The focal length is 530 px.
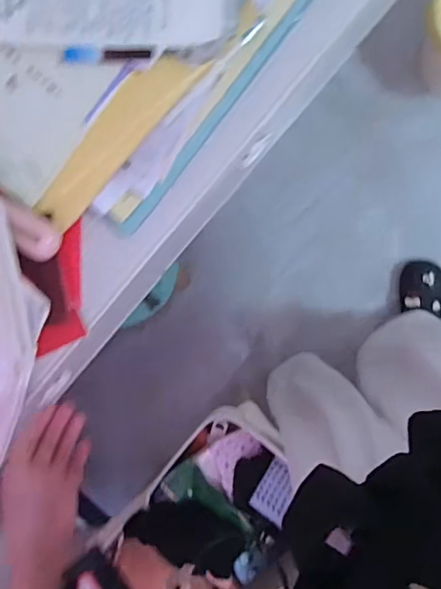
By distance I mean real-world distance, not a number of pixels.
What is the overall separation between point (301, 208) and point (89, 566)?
3.311 ft

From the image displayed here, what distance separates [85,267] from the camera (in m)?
0.65

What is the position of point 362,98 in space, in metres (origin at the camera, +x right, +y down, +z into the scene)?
(0.345, -0.475, 1.268)

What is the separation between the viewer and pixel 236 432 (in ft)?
3.08

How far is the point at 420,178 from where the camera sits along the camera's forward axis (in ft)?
4.47

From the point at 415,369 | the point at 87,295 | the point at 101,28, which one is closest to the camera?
the point at 101,28

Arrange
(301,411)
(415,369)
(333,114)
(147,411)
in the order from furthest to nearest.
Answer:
1. (147,411)
2. (333,114)
3. (301,411)
4. (415,369)

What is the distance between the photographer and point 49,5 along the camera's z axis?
589 mm

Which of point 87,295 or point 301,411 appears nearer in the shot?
point 87,295

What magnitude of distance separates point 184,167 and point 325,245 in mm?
744

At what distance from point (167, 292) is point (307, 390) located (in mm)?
423

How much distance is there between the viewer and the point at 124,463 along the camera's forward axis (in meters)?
1.50

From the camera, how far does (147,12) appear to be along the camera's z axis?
0.58 metres

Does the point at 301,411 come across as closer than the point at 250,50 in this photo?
No

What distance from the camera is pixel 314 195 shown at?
1.29m

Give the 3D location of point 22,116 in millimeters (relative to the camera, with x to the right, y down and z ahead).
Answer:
(-220, -199, 609)

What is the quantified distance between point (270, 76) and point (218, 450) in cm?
60.5

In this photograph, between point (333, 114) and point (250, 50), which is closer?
point (250, 50)

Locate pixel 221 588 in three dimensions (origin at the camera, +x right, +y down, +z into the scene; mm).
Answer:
(3, 507, 924)

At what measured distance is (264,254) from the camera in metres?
1.33

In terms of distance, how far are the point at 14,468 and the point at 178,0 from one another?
0.50 meters

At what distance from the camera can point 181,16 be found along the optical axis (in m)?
0.58

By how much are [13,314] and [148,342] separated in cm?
93.7
